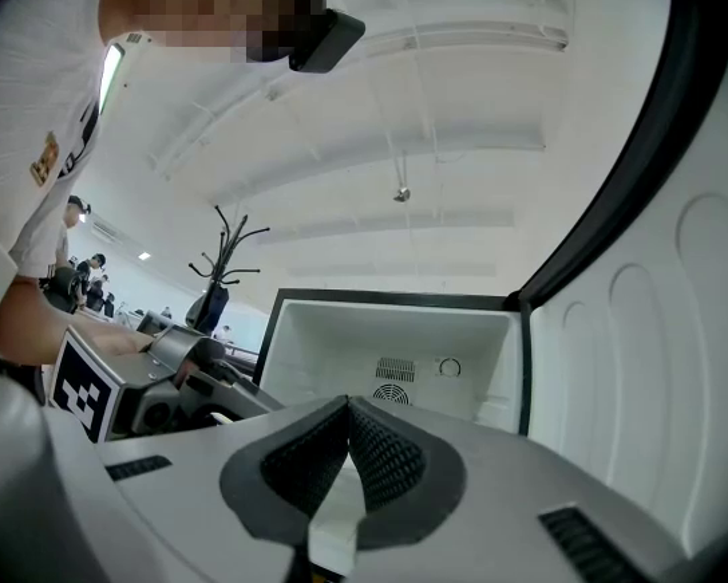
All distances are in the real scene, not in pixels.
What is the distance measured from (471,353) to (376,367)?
8.74 inches

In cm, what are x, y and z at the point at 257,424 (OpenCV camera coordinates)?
(-4.1, 5.2, 6.4)

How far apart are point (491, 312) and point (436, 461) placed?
10.18 inches

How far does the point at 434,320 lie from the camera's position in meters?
0.306

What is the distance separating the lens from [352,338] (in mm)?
480

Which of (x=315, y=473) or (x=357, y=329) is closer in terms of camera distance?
(x=315, y=473)

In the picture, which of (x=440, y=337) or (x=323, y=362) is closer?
(x=440, y=337)

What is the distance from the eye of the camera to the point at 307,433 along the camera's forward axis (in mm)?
66

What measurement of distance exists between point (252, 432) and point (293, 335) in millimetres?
354

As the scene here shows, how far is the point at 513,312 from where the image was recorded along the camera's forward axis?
0.249 m

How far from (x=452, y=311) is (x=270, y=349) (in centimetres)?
32.0

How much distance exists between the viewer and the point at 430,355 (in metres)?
0.456

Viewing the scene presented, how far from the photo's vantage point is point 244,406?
0.121 metres

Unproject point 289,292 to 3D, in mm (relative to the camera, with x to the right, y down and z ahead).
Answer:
(-144, 3, 376)

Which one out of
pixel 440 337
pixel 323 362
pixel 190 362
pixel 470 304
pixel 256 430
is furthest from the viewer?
pixel 323 362

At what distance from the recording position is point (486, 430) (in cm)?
6.2

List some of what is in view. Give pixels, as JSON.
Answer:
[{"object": "moulded door", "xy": [708, 354]}]

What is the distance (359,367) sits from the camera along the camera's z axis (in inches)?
19.41
